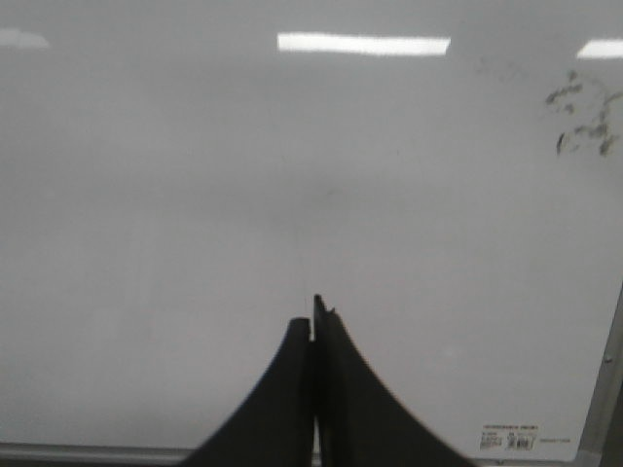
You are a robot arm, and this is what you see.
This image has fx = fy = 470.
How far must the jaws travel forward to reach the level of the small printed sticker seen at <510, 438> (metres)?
0.214 metres
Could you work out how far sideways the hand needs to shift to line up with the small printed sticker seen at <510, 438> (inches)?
right: 6.6 inches
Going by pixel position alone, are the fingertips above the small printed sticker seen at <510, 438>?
yes
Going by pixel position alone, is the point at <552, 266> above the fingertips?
yes
